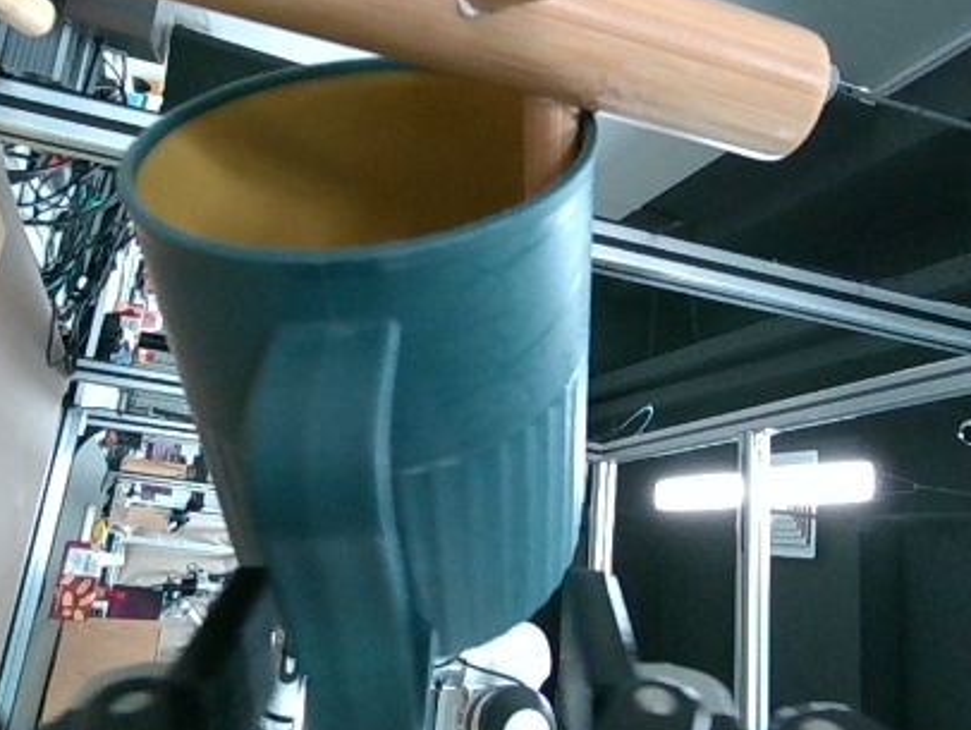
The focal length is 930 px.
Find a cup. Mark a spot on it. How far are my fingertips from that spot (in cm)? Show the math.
Where the fingertips would meet: pixel (422, 614), depth ≈ 16.4 cm
Cup: pixel (374, 307), depth ≈ 13.1 cm
Forward = object depth - fingertip depth = 13.1 - 16.4 = -3.3 cm
Right of the fingertips ≈ -0.5 cm
Down from the fingertips ≈ -5.6 cm
Straight-line distance = √(forward² + right² + down²) = √((-3.3)² + (-0.5)² + (-5.6)²) = 6.5 cm
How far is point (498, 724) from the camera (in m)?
1.13
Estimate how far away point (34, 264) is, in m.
1.16
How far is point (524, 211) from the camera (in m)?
0.14
